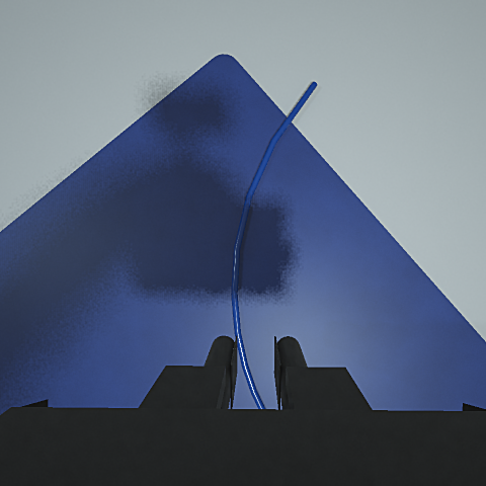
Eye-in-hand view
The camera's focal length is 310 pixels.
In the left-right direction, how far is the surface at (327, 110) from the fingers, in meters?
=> Estimate: 0.062 meters to the right.
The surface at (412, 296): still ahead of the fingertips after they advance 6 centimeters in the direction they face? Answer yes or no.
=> Yes
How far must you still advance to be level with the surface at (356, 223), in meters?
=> Approx. 0.099 meters.
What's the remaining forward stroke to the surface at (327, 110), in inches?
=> Estimated 4.4 inches.
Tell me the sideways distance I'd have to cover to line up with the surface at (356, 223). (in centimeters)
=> Just about 8.5 centimeters to the right.
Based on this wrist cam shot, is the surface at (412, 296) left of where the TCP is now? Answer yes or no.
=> No
